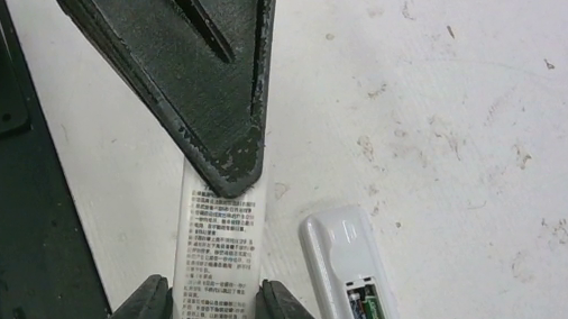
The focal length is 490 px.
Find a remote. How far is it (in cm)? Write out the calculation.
Location: (342, 263)
Endpoints: (319, 306), (388, 285)
Apparent span = √((388 − 319)² + (306 − 285)²) = 72 px
Real span ≈ 5.0 cm
Distance from the camera = focal length × real span ÷ apparent span = 490 × 5.0 ÷ 72 = 34.0 cm
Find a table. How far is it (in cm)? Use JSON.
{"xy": [537, 127], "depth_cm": 40.8}
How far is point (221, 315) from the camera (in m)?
0.133
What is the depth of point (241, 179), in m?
0.131
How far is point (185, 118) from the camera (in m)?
0.128
